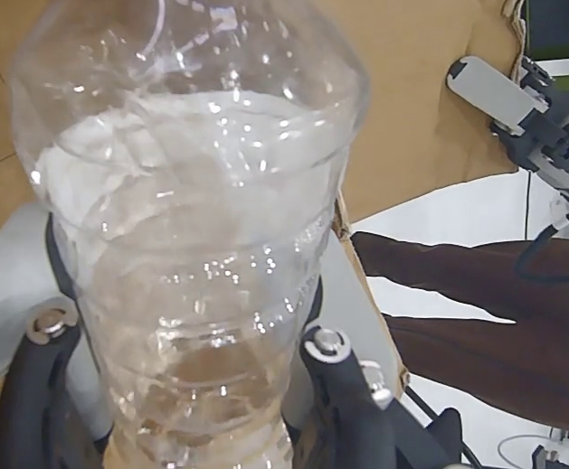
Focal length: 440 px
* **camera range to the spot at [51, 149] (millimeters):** 72
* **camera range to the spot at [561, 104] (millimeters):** 268
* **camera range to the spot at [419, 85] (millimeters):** 263
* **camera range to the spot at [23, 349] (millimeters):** 79
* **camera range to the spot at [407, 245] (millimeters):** 1238
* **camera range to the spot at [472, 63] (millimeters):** 259
